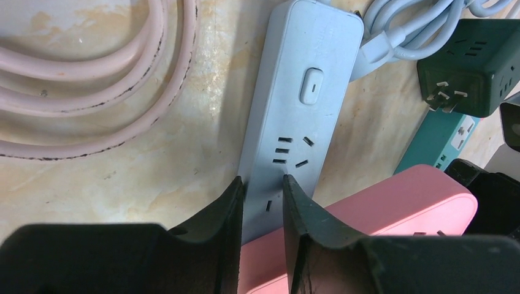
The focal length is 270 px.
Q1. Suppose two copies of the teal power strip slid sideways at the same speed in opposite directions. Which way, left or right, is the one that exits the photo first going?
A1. right

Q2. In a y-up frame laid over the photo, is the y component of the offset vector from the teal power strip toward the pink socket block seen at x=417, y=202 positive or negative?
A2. negative

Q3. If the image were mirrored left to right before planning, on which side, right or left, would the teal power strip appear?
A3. left

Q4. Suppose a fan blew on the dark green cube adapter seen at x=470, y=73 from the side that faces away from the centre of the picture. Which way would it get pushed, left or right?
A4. left

